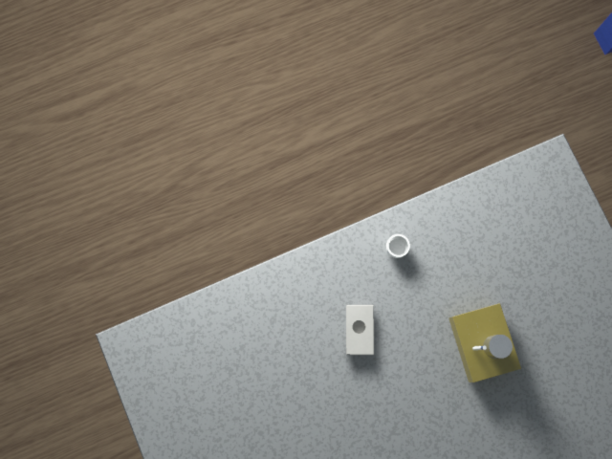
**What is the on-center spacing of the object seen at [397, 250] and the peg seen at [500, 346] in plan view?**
20.9 centimeters.

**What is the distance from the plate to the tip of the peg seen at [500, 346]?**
3.7 centimeters.

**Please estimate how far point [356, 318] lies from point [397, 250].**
12.9 centimeters.

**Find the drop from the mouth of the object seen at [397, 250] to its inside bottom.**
2.3 centimeters.

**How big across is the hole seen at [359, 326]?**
2.1 centimeters.

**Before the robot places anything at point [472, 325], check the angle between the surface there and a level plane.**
0 degrees.

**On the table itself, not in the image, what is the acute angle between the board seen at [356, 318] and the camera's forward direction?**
0 degrees.

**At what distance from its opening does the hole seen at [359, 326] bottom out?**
1.0 centimeters.

